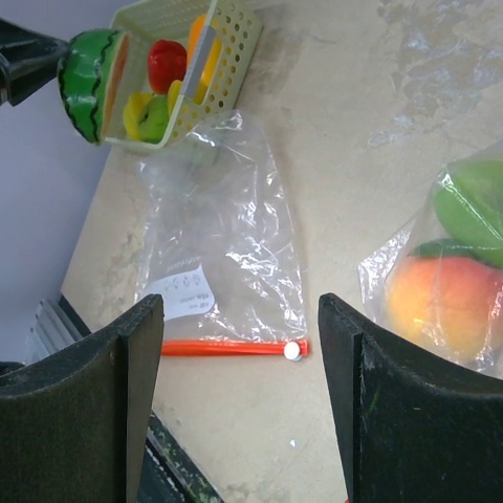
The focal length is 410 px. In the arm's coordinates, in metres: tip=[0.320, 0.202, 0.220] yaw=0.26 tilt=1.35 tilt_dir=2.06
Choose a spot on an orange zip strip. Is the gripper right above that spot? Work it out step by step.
Orange zip strip: pixel (187, 346)
Spot straight below the gripper: (448, 352)
Offset right in the picture: about -0.268 m
Offset up in the picture: about 0.030 m
Picture right, in the arm's axes = (cos(yaw), sin(yaw)) = (cos(0.26), sin(0.26)) = (0.966, 0.257)
Picture up, in the arm's axes = (-sin(yaw), cos(yaw)) = (-0.257, 0.966)
Move = offset right * picture right + offset up * picture up = -0.268 * (0.966, 0.257) + 0.030 * (-0.257, 0.966) = (-0.267, -0.040) m
New position = tip + move = (0.320, 0.202) + (-0.267, -0.040) = (0.053, 0.162) m
Length of the move = sqrt((-0.267)^2 + (-0.040)^2) = 0.270 m
Lined up (within 0.02 m)? 0.270 >= 0.02, so no
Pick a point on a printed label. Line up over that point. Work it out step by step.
Printed label: pixel (187, 292)
Spot straight below the gripper: (448, 352)
Offset right in the picture: about -0.279 m
Offset up in the picture: about 0.095 m
Picture right, in the arm's axes = (cos(yaw), sin(yaw)) = (cos(0.26), sin(0.26)) = (0.966, 0.257)
Picture up, in the arm's axes = (-sin(yaw), cos(yaw)) = (-0.257, 0.966)
Move = offset right * picture right + offset up * picture up = -0.279 * (0.966, 0.257) + 0.095 * (-0.257, 0.966) = (-0.294, 0.020) m
New position = tip + move = (0.320, 0.202) + (-0.294, 0.020) = (0.026, 0.222) m
Length of the move = sqrt((-0.294)^2 + 0.020^2) = 0.295 m
Lined up before moving (within 0.02 m)? 0.295 >= 0.02, so no
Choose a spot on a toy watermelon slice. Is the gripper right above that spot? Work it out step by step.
Toy watermelon slice: pixel (91, 70)
Spot straight below the gripper: (448, 352)
Offset right in the picture: about -0.261 m
Offset up in the picture: about 0.311 m
Picture right, in the arm's axes = (cos(yaw), sin(yaw)) = (cos(0.26), sin(0.26)) = (0.966, 0.257)
Picture up, in the arm's axes = (-sin(yaw), cos(yaw)) = (-0.257, 0.966)
Move = offset right * picture right + offset up * picture up = -0.261 * (0.966, 0.257) + 0.311 * (-0.257, 0.966) = (-0.332, 0.233) m
New position = tip + move = (0.320, 0.202) + (-0.332, 0.233) = (-0.012, 0.435) m
Length of the move = sqrt((-0.332)^2 + 0.233^2) = 0.406 m
Lined up (within 0.02 m)? 0.406 >= 0.02, so no
